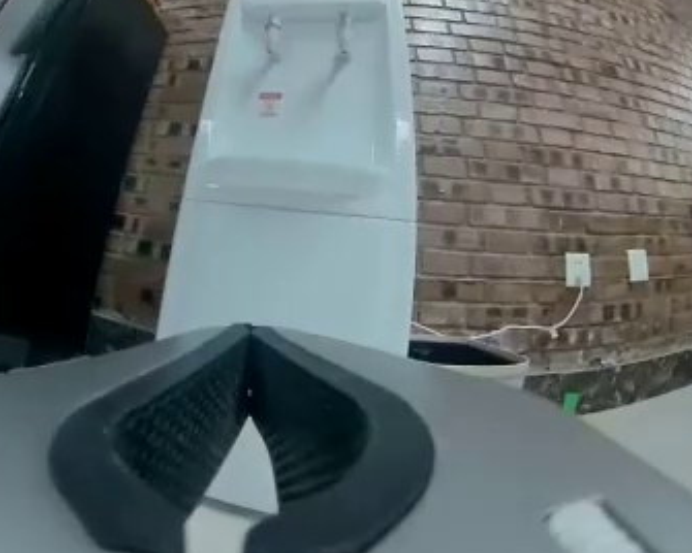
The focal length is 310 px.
Q: What's the z-distance of the dispenser located at <302, 172> from the camera?
A: Approximately 0.340 m
Q: What is the depth value of the spot at <490, 85>?
A: Approximately 0.803 m
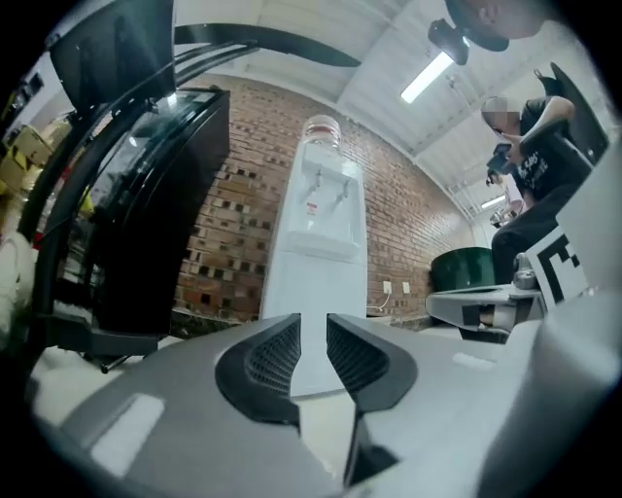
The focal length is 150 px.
Q: What's the z-distance of the dispenser located at <316, 242> from the camera?
A: Approximately 0.389 m
Q: What is the depth value of the spot at <273, 127>?
A: Approximately 0.966 m
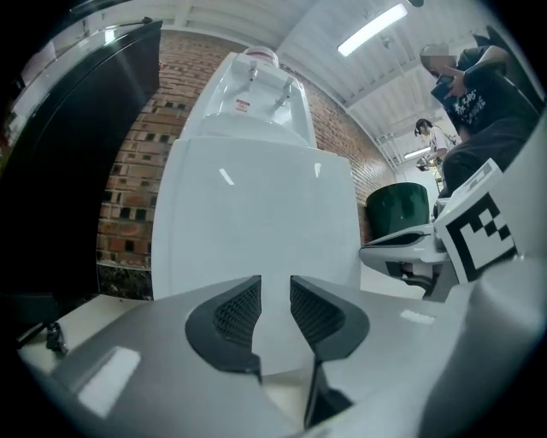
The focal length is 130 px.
Q: What's the z-distance of the spot at <315, 300> from the camera?
A: Approximately 0.074 m
Q: What is the depth value of the spot at <384, 145>?
A: Approximately 2.595 m
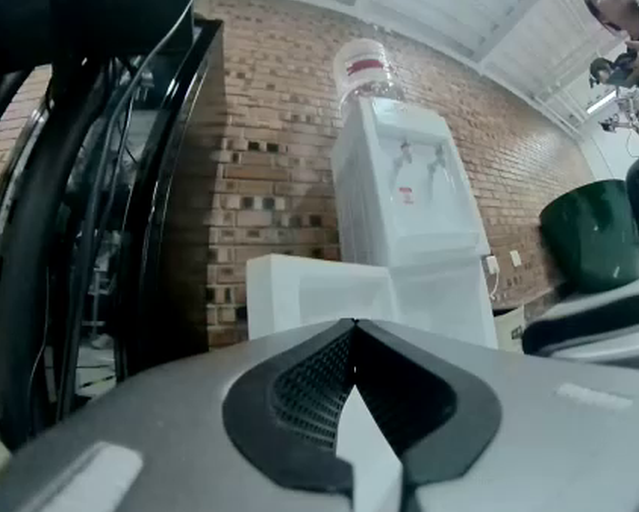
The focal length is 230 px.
Q: What's the z-distance of the spot at <485, 226> from the camera?
A: Approximately 1.034 m
Q: What is the depth value of the spot at <221, 265>?
A: Approximately 0.688 m
